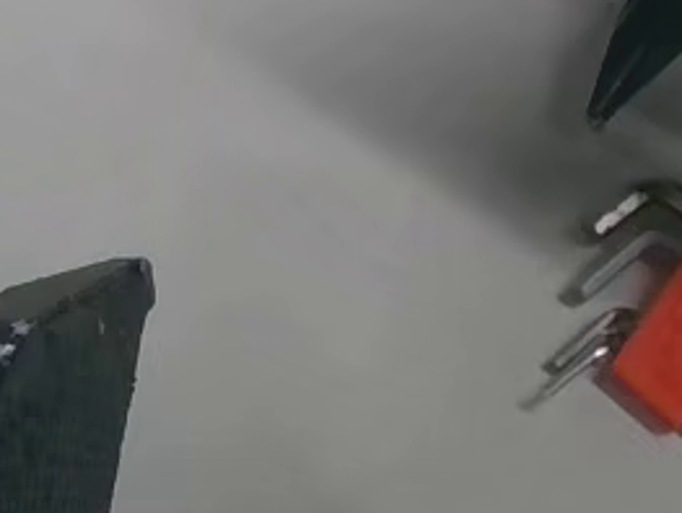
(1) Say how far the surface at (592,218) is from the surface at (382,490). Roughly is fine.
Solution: 64 mm
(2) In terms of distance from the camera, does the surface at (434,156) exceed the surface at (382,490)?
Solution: Yes
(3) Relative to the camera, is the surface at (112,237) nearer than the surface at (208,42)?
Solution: Yes
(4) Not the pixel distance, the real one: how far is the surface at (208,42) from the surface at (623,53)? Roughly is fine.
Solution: 84 mm
